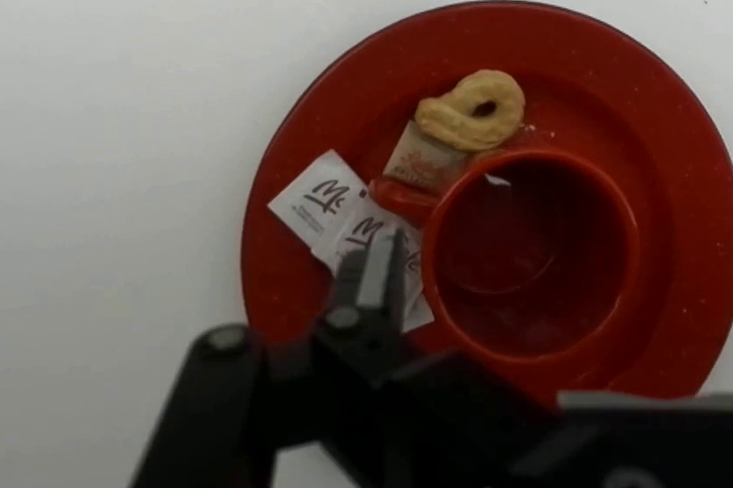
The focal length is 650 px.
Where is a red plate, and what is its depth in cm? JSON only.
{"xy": [614, 107], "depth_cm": 32.9}
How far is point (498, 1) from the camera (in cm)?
31.0
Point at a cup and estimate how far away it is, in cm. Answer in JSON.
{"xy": [528, 224], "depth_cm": 34.1}
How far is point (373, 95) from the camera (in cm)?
31.3
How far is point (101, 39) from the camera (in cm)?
31.3
